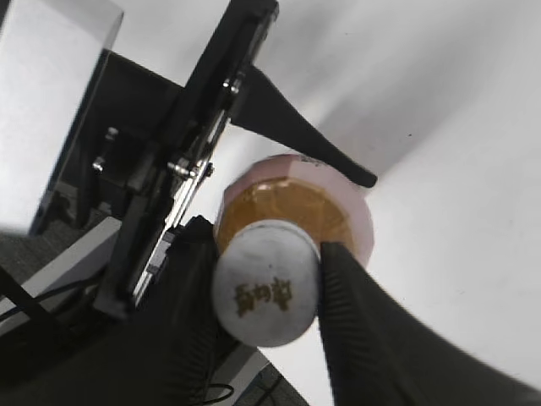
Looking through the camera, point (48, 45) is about 3.5 in away.
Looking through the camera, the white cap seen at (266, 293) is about 4.0 in away.
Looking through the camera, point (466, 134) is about 11.5 in away.
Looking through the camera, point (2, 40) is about 3.4 in away.
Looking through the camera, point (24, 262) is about 52.4 in away.
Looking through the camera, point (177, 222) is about 7.5 in away.
